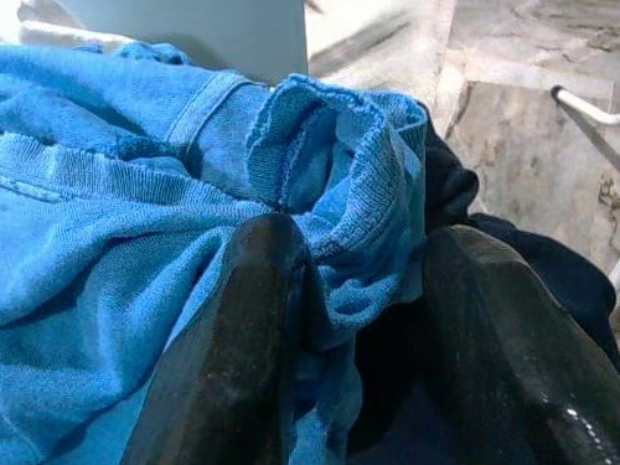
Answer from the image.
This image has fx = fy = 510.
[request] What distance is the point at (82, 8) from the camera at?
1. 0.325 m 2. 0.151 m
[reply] 1.
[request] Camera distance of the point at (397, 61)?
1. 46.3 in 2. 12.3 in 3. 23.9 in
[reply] 1.
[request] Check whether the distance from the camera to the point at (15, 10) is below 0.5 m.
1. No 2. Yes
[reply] 2.
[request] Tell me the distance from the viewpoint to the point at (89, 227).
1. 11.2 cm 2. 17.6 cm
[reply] 1.
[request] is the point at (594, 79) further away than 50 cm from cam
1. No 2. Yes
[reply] 2.
